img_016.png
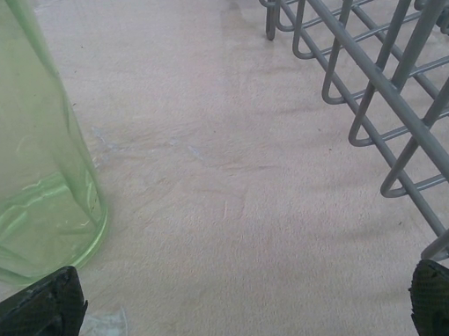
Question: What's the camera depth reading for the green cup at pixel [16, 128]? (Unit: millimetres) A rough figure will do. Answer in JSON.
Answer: {"answer_mm": 96}

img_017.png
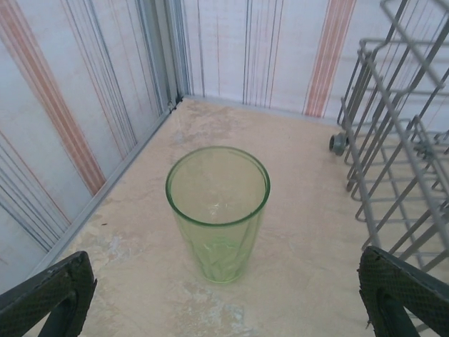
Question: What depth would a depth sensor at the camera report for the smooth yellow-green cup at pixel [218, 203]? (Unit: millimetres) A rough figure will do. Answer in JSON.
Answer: {"answer_mm": 304}

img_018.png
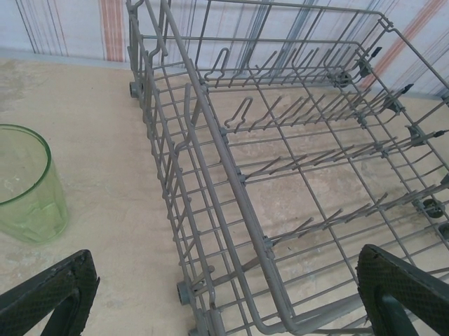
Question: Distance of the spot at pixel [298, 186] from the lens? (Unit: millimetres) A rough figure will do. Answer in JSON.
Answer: {"answer_mm": 467}

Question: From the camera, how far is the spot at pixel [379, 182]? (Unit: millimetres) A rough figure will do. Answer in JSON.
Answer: {"answer_mm": 521}

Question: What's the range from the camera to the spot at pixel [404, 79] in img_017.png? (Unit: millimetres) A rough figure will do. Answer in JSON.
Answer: {"answer_mm": 446}

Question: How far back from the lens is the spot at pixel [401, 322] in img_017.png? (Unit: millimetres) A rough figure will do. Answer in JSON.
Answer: {"answer_mm": 78}

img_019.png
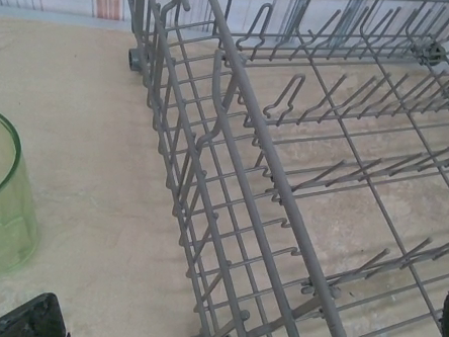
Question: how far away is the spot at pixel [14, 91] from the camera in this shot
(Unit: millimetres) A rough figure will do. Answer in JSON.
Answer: {"answer_mm": 444}

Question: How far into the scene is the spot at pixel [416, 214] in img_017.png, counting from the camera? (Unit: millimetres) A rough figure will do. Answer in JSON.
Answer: {"answer_mm": 355}

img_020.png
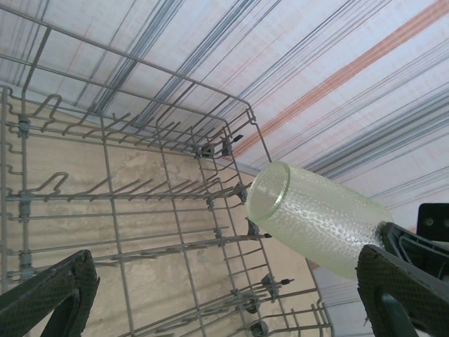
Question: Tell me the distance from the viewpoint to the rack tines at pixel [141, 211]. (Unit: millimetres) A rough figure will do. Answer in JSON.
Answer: {"answer_mm": 464}

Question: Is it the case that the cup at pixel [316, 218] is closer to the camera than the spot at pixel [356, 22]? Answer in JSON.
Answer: {"answer": true}

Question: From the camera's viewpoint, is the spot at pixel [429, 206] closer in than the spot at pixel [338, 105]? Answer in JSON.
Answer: {"answer": true}

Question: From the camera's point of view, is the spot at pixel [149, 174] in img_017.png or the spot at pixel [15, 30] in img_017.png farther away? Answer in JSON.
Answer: {"answer": "spot at pixel [149, 174] in img_017.png"}

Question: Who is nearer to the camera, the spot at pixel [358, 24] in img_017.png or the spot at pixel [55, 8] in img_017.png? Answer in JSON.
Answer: {"answer": "spot at pixel [55, 8] in img_017.png"}

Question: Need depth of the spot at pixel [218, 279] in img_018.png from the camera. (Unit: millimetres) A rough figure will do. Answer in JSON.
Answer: {"answer_mm": 201}

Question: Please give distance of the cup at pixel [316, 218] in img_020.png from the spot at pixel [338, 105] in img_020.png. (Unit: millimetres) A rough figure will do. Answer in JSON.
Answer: {"answer_mm": 487}

